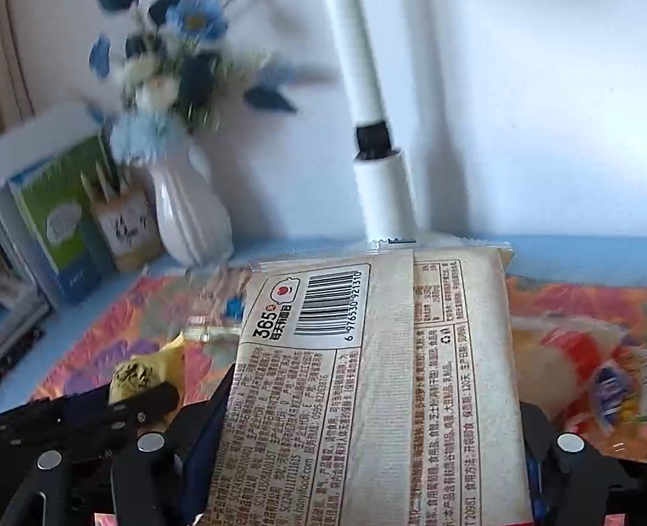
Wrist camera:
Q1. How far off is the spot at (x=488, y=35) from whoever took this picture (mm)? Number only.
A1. 270

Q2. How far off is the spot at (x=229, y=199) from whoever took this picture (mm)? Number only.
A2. 506

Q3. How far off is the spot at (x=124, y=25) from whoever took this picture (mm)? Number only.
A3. 382

